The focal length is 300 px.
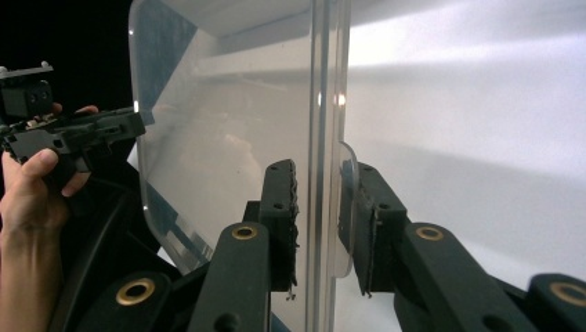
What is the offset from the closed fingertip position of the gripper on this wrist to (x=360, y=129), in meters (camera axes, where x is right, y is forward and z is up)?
(0.025, 0.039, 0.025)

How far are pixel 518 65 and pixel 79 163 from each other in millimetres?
365

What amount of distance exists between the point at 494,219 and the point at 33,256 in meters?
0.406

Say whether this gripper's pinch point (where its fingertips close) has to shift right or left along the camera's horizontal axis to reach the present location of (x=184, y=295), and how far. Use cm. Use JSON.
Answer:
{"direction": "left", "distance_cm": 3.2}

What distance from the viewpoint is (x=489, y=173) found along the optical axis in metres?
0.104

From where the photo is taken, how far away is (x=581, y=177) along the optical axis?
0.285 ft

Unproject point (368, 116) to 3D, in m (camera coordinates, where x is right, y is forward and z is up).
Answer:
(0.038, 0.151, 0.025)

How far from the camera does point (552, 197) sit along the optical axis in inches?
3.52

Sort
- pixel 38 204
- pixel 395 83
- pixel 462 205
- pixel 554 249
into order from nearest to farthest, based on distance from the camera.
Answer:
1. pixel 554 249
2. pixel 462 205
3. pixel 395 83
4. pixel 38 204

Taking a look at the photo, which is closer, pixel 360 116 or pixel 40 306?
pixel 360 116

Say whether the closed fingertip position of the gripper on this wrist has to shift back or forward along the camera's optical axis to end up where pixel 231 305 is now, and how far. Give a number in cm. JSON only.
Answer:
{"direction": "back", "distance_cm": 6.3}

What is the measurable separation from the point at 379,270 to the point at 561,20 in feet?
0.368

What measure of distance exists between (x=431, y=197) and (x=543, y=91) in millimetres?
51

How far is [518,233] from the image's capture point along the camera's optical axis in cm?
9.2

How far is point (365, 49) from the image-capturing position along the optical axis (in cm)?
17.2

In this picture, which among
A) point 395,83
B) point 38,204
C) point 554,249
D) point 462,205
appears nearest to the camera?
point 554,249

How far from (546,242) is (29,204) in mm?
398

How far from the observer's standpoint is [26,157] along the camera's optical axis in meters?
0.287

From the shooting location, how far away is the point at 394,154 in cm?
13.2

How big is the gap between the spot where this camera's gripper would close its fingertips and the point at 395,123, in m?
0.053

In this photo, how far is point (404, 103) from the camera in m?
0.139

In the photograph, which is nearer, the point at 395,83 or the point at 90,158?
the point at 395,83

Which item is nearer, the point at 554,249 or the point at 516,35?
the point at 554,249

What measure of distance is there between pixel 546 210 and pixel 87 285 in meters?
0.390

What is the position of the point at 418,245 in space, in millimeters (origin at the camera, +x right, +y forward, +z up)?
(27, 64, -17)

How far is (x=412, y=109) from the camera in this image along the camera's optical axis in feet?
0.442

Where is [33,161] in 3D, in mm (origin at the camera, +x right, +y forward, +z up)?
(-241, 278, 4)
